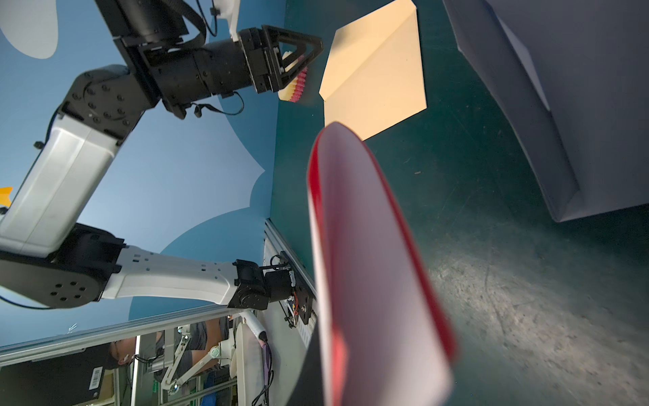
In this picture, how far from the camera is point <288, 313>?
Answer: 0.556 metres
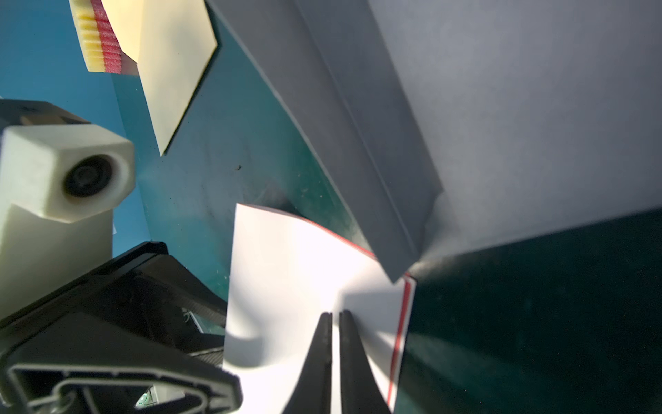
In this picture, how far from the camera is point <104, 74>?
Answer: 0.485 metres
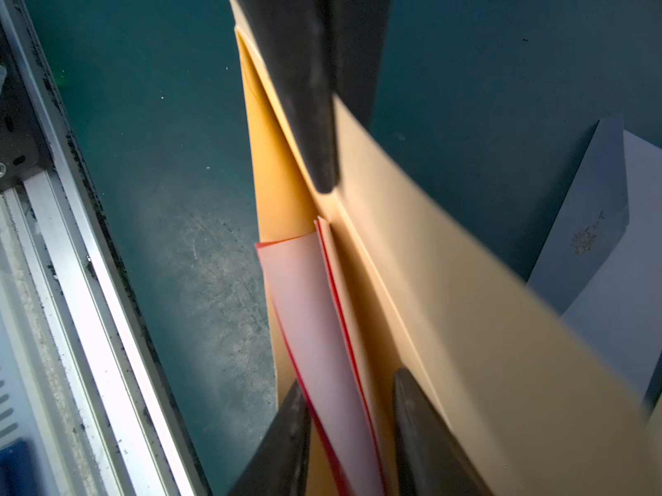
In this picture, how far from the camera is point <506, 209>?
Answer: 0.230 metres
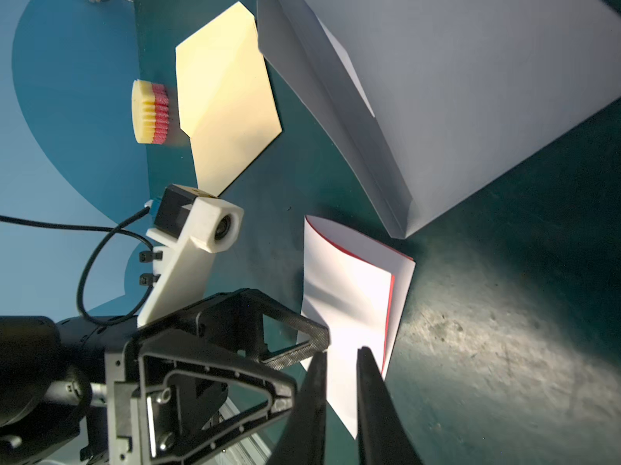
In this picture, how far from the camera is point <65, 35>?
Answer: 0.566 metres
